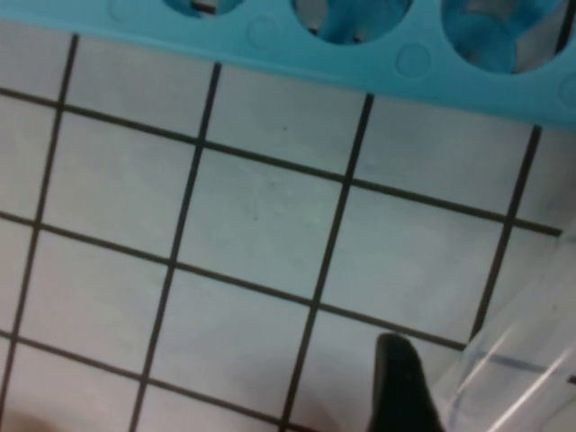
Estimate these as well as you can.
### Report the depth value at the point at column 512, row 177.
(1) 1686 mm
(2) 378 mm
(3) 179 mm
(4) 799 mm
(3)

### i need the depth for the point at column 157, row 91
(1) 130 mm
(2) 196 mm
(2)

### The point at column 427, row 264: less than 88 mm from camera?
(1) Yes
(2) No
(2)

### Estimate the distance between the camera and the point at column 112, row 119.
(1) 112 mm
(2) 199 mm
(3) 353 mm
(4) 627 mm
(2)

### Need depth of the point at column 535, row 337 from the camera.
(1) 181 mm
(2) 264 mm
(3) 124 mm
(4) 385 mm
(1)

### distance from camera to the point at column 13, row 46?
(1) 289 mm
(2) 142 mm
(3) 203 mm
(3)

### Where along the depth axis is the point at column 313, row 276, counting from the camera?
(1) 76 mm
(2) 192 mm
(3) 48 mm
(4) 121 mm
(2)

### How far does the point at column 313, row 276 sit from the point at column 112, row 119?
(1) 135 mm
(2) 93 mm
(2)

